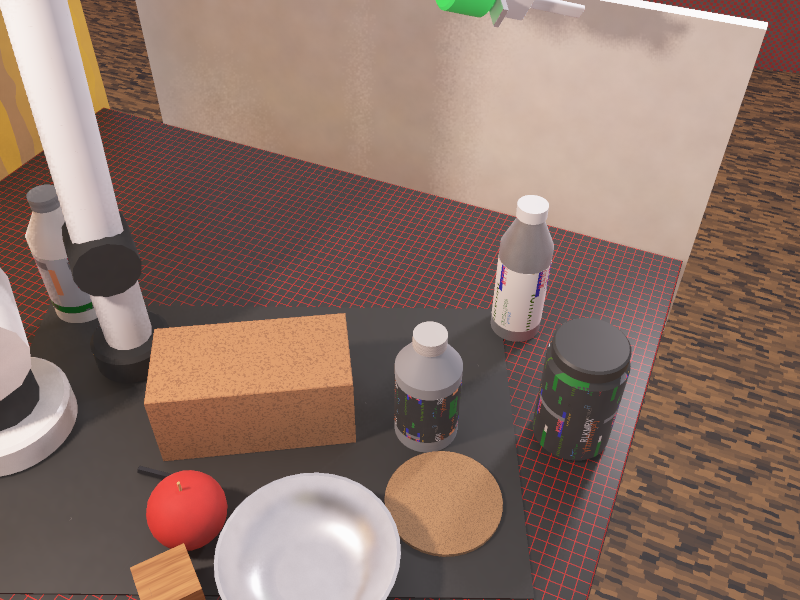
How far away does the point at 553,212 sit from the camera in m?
1.150

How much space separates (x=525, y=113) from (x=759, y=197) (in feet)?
6.019

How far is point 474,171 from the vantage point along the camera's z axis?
45.71 inches

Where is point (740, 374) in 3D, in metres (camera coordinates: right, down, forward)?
(0.878, 0.192, 2.032)

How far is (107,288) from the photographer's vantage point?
2.339 feet

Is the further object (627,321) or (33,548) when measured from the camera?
(627,321)

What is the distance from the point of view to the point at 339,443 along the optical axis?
2.437ft

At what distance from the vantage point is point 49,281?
2.685 feet

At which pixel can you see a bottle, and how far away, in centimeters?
(523,272), 77.5 centimeters

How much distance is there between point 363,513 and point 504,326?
0.267 metres

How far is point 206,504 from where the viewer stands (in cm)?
63.6

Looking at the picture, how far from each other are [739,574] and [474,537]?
1.214m

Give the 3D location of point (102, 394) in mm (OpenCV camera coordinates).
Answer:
(-297, 94, 786)

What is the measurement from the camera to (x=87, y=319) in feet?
2.813

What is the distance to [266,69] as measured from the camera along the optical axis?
1.199 meters

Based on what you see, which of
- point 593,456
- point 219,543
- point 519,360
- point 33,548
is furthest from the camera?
point 519,360

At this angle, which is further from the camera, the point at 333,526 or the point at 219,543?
the point at 333,526

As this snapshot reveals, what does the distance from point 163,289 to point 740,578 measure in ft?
4.427
